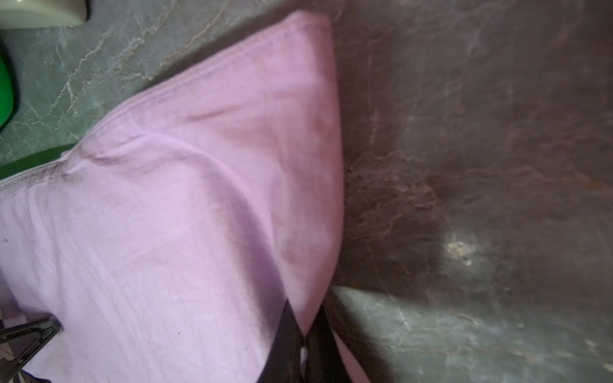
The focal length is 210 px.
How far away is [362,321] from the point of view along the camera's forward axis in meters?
0.107

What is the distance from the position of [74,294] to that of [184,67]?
239 millimetres

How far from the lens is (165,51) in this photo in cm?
10.4

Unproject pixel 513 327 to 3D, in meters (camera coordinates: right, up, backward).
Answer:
(0.081, -0.050, -0.082)

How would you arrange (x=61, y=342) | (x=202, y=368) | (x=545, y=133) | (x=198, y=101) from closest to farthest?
1. (x=545, y=133)
2. (x=198, y=101)
3. (x=202, y=368)
4. (x=61, y=342)

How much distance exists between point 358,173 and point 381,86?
31 millimetres

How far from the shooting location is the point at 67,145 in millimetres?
151

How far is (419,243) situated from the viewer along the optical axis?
0.284 feet

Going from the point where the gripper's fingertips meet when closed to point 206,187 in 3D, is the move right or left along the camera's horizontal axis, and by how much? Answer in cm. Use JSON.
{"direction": "left", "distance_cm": 4.5}

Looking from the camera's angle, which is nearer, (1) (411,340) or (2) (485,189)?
(2) (485,189)

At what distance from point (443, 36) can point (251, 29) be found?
0.068 meters

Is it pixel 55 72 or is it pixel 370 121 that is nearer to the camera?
pixel 370 121

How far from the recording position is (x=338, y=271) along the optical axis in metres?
0.104

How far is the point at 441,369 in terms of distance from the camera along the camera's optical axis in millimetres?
97

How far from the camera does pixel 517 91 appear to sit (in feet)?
0.211

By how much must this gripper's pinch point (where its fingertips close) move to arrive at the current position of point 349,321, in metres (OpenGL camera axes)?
(0.023, -0.012, -0.014)

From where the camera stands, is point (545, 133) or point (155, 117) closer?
point (545, 133)

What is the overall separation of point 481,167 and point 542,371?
7.9cm

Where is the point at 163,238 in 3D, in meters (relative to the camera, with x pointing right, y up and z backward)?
(-0.077, -0.025, -0.119)

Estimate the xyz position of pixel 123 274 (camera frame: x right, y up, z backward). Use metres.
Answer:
(-0.125, -0.056, -0.150)

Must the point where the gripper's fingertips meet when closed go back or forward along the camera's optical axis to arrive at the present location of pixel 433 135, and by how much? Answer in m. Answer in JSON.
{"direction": "back", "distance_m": 0.020}

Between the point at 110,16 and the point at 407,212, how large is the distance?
0.172m

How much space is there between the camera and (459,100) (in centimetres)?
7.0

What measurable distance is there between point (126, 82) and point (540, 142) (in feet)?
0.599

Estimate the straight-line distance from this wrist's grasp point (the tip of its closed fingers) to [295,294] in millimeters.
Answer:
11

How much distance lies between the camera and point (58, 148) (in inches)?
6.11

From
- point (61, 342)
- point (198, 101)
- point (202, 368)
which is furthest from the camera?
point (61, 342)
